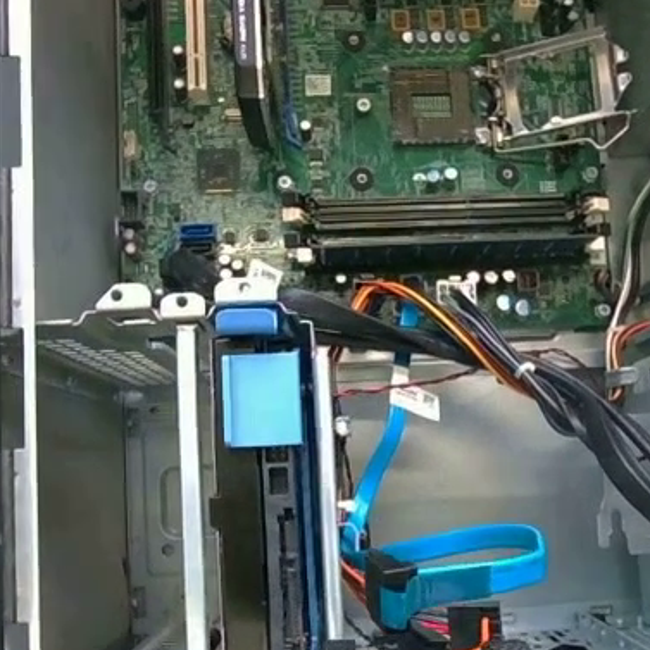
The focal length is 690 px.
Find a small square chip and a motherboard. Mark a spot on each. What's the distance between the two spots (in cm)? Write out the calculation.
Small square chip: pixel (219, 162), depth ≈ 34.1 cm
Motherboard: pixel (311, 137), depth ≈ 34.5 cm
Gap across the image ≈ 4.8 cm
Depth gap = 34.5 − 34.1 = 0.4 cm
Total distance = √(gap across the image² + depth gap²) = √(4.8² + 0.4²) = 4.8 cm
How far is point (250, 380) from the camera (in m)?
0.192
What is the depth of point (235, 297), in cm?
19.2
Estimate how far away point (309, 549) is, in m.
0.199
